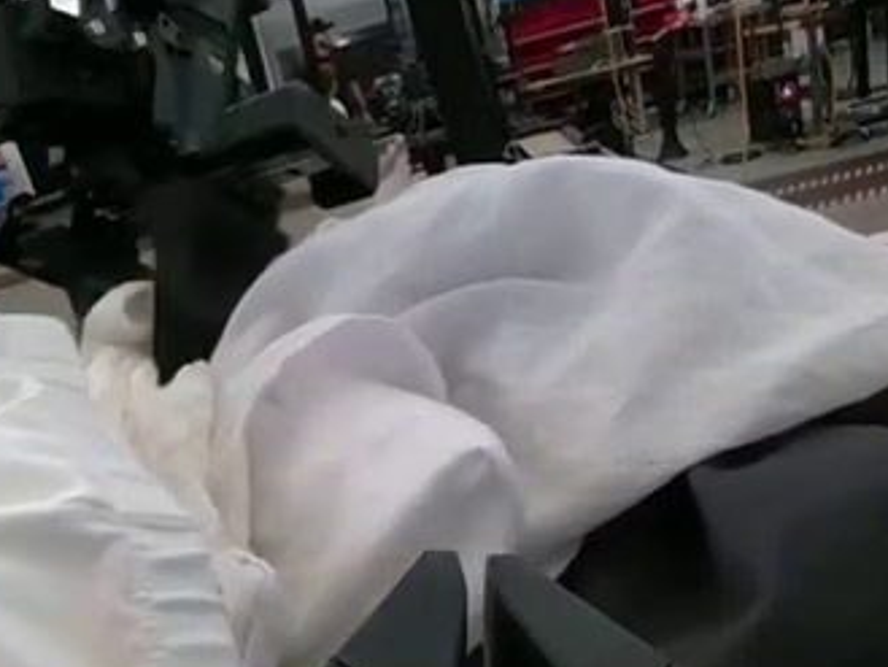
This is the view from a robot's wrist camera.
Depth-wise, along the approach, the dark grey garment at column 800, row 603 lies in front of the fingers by 54 mm.
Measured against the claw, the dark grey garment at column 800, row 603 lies right.
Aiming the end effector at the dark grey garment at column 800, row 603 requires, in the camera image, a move down.
